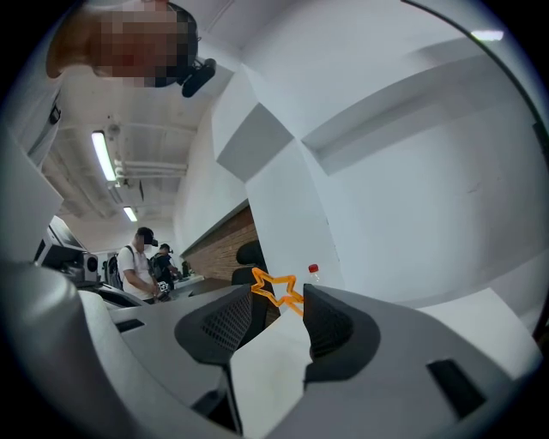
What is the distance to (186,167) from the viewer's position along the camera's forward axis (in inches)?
75.95

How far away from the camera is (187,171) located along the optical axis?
1.908 m

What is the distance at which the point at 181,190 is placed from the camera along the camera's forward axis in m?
2.327

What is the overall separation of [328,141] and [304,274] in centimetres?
58.3

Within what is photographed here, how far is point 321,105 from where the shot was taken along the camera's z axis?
0.386m

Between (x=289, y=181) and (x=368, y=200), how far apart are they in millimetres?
323

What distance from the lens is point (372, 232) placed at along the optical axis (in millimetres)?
443

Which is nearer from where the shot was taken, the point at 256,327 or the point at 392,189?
the point at 392,189

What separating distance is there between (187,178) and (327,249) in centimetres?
239.8

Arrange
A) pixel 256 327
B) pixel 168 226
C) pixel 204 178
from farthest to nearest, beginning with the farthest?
pixel 168 226 > pixel 204 178 > pixel 256 327

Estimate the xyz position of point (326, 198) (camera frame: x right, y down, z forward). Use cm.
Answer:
(17.7, -7.3, 44.3)

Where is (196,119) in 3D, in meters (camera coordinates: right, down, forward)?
(-1.151, -1.433, 1.424)

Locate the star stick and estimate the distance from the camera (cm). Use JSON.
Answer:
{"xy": [276, 291], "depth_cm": 59.6}

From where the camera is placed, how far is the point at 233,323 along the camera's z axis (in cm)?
7.4

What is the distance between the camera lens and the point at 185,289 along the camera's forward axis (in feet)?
4.408

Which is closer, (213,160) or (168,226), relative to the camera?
(213,160)

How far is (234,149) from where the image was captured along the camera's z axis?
1.776 feet

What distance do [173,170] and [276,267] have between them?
2.452m
